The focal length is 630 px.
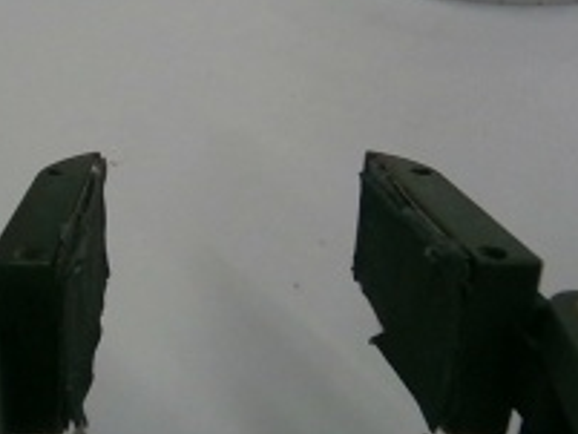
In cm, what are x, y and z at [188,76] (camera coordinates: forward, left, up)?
(20.0, 3.3, 4.6)

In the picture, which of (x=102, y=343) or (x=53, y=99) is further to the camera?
(x=53, y=99)

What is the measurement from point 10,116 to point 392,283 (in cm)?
16.0

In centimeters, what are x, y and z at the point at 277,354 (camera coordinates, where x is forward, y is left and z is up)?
(16.1, 0.4, -3.4)

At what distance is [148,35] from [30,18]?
51mm

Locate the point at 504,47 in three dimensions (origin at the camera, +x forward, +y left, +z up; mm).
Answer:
(193, -62, 50)

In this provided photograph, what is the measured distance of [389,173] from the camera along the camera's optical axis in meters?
0.10

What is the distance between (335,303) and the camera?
0.17 meters

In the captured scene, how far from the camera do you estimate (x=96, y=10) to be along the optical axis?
21.8cm

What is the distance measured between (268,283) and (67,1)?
5.36 inches

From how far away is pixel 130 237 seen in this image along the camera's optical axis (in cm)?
17.8

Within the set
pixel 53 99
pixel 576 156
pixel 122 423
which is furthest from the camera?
pixel 53 99

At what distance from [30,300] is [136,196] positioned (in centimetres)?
11.7

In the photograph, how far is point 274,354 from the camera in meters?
0.16

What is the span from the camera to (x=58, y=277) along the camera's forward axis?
0.07 metres

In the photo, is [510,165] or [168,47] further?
[168,47]

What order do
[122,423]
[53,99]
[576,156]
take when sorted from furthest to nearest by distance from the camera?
[53,99] > [576,156] > [122,423]

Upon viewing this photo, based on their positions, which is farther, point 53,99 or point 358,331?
point 53,99

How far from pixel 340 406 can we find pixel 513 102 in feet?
0.32

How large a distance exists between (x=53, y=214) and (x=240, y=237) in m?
0.10

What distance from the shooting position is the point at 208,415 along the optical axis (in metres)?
0.16

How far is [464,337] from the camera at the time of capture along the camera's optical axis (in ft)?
0.25

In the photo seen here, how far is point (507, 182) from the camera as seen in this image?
0.17 metres
